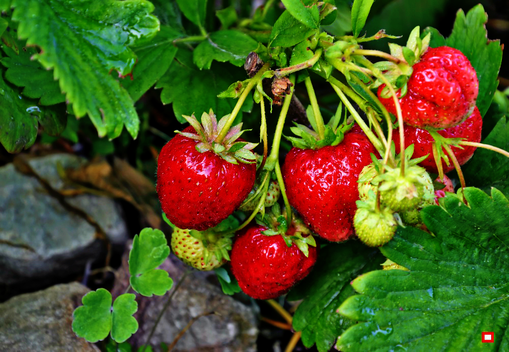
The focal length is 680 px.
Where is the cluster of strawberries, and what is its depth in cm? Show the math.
Position in the image: (310, 181)
Endpoints: (172, 240), (478, 110)
Size in pixels = sqrt((478 - 172)^2 + (240 - 110)^2) = 332 px
Actual size ≈ 10.3 cm
Depth = focal length * actual size / size in pixels = 680 * 10.3 / 332 = 21.1 cm
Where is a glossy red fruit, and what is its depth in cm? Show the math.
Position in the image: (327, 184)
Endpoints: (316, 232), (345, 134)
Size in pixels = sqrt((345 - 316)^2 + (232 - 134)^2) = 102 px
Actual size ≈ 3.3 cm
Depth = focal length * actual size / size in pixels = 680 * 3.3 / 102 = 22.0 cm
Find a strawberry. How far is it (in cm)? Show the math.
Position in the image: (204, 174)
Endpoints: (181, 227), (226, 116)
Size in pixels = sqrt((226 - 181)^2 + (227 - 116)^2) = 120 px
Actual size ≈ 3.7 cm
Depth = focal length * actual size / size in pixels = 680 * 3.7 / 120 = 21.0 cm
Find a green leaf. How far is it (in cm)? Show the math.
Position in the image: (478, 52)
Endpoints: (469, 11), (489, 107)
Size in pixels = sqrt((489 - 469)^2 + (107 - 11)^2) = 98 px
Actual size ≈ 3.6 cm
Depth = focal length * actual size / size in pixels = 680 * 3.6 / 98 = 25.0 cm
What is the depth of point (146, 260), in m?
0.25
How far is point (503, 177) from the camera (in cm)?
24.0
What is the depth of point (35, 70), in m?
0.23
